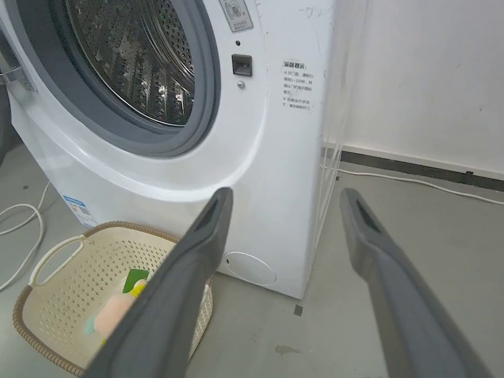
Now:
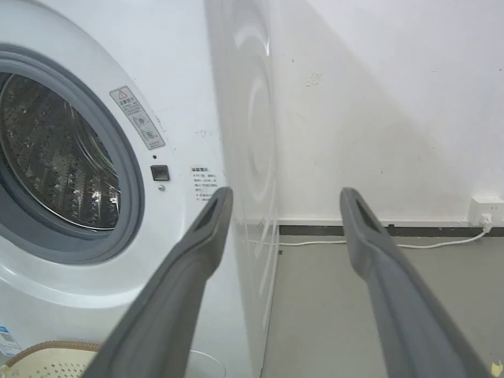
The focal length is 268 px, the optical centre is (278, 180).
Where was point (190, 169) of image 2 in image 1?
[282, 63]
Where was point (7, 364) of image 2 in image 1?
[85, 234]
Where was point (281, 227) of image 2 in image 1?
[343, 153]
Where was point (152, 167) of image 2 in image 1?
[233, 57]
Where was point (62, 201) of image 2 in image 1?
[131, 91]
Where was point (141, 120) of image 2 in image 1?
out of view
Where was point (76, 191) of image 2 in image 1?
[143, 82]
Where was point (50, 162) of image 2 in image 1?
[118, 48]
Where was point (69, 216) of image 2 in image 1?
[137, 107]
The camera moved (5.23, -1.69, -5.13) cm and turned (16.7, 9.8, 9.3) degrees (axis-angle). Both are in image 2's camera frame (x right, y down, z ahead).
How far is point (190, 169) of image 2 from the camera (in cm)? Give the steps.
Same point in image 1: (282, 63)
Lens distortion: small
Without the rotation = (282, 63) rotated by (-16.7, -9.8, -9.3) degrees = (225, 151)
Shift in x = 225 - 190 = 35 px
Pixels from centre = 225 - 278 = -53 px
Depth = (focal length × move right - pixels from centre × move ahead) / shift = (268 × 5.23 - (-53) × (-5.13)) / 35 = (1401.64 - 271.89) / 35 = 1129.75 / 35 = 32.3 cm
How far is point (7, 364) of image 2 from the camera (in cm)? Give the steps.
Same point in image 1: (85, 234)
Lens distortion: too large to triangulate
Estimated depth ≈ 44.3 cm
